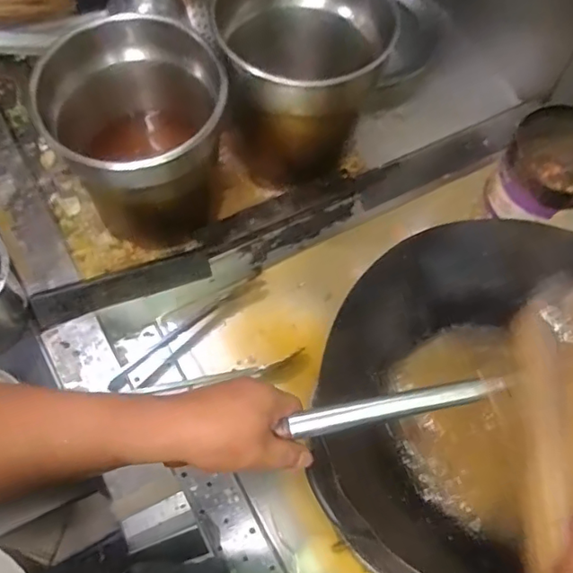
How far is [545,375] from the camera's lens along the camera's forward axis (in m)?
0.43

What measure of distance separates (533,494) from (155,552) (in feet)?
1.30

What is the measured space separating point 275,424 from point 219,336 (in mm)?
359

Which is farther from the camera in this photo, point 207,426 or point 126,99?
point 126,99

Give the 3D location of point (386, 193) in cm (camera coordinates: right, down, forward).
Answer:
(15.6, -13.4, 92.6)

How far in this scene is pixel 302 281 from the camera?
2.774 ft

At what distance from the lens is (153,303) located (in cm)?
79.6

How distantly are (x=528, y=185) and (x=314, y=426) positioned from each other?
58.6 cm

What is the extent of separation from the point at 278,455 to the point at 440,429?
27.7cm

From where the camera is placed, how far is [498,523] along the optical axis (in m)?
0.58

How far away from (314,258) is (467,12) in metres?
0.49

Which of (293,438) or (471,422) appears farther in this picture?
(471,422)

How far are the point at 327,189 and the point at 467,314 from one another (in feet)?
0.99

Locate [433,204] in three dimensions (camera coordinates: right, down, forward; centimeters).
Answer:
(23.4, -12.0, 94.5)

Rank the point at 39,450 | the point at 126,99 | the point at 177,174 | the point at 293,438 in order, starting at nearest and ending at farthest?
the point at 39,450 → the point at 293,438 → the point at 177,174 → the point at 126,99

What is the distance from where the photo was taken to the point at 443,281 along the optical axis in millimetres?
700

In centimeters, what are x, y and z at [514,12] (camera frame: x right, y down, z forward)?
(35.3, -40.9, 98.7)

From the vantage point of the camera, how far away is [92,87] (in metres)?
0.83

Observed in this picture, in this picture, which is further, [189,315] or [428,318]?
[189,315]

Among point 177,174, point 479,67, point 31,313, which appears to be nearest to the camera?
point 177,174

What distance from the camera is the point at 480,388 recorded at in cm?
46.1

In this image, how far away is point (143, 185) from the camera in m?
0.70

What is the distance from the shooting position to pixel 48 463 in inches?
13.88
